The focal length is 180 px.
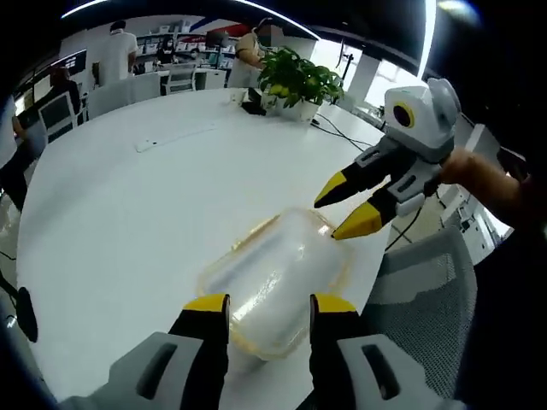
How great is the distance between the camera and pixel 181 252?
22.4cm

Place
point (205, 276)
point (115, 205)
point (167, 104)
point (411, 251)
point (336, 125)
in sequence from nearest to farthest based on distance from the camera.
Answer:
point (205, 276), point (115, 205), point (411, 251), point (167, 104), point (336, 125)

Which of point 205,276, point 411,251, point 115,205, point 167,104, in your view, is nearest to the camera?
point 205,276

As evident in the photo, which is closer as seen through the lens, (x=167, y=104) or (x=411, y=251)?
(x=411, y=251)

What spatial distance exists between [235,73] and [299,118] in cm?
104.2

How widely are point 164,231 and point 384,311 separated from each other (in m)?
0.374

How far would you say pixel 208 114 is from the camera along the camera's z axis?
587 mm

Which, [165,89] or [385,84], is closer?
[165,89]

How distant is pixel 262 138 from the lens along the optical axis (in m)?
0.515

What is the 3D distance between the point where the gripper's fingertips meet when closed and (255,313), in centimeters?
10.4

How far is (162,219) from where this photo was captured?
0.248 meters

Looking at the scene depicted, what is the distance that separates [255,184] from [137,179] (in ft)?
0.818

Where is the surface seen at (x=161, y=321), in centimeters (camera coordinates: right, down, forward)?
(-12.7, 12.9, 15.4)

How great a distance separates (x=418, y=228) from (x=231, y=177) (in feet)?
8.606

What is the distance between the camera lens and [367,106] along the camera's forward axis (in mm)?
3901

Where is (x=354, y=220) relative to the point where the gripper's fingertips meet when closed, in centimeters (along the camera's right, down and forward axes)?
(7.6, -4.2, 2.3)

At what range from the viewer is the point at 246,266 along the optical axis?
23.8 cm

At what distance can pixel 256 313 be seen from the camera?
0.195 meters

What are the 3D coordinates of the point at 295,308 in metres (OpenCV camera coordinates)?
(0.032, 0.127, 0.210)

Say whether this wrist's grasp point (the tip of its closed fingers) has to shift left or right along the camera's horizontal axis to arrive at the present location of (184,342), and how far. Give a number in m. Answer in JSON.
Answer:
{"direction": "left", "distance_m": 0.031}

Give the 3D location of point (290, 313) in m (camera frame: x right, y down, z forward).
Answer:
(0.025, 0.130, 0.205)

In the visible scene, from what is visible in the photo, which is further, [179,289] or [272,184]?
[272,184]

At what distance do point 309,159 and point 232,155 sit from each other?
0.218m

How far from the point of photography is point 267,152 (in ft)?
1.508

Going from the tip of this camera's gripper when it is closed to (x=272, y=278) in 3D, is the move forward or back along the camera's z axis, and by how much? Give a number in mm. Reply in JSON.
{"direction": "forward", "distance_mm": 110}

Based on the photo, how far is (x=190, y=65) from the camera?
6.656 feet

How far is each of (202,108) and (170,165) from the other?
16.97 inches
